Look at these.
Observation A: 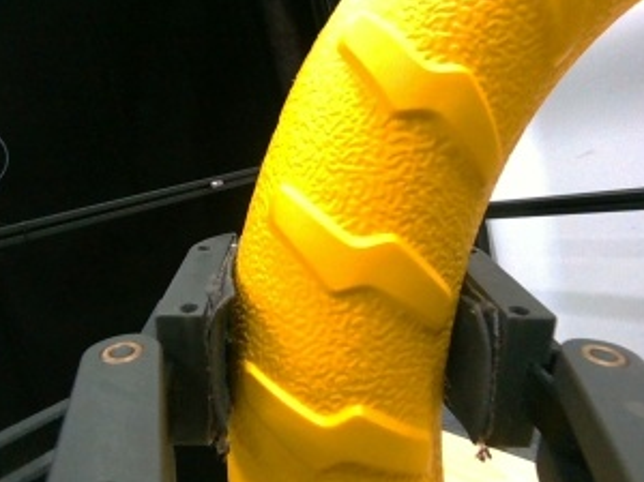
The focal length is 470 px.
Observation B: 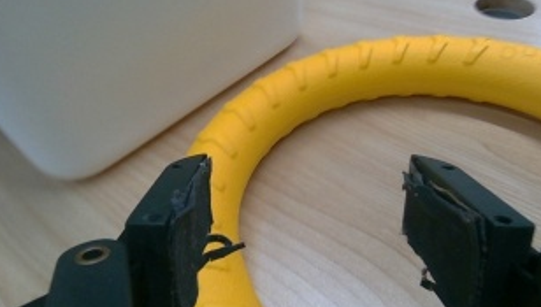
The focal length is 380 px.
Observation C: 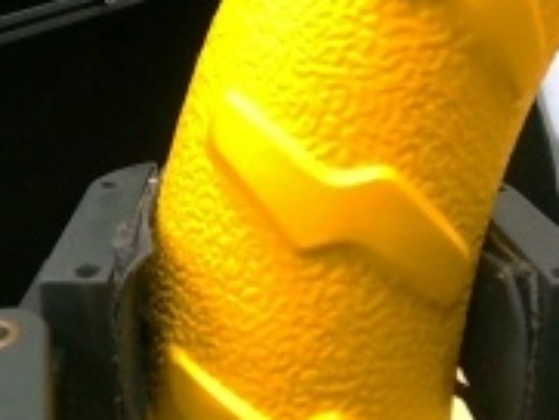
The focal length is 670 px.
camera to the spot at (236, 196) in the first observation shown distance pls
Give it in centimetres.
127

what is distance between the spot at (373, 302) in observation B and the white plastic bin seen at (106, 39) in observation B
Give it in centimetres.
20

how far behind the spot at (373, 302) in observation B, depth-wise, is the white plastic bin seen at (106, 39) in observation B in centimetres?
3

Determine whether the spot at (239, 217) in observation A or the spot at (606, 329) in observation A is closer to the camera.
spot at (239, 217) in observation A

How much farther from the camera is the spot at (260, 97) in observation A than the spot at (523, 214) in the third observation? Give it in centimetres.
125

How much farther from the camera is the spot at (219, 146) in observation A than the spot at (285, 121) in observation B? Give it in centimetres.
101

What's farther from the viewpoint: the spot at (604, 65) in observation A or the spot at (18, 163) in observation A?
spot at (604, 65) in observation A

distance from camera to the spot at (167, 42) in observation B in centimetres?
24

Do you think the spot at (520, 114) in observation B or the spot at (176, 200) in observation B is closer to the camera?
spot at (176, 200) in observation B

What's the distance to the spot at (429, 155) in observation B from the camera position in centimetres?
24

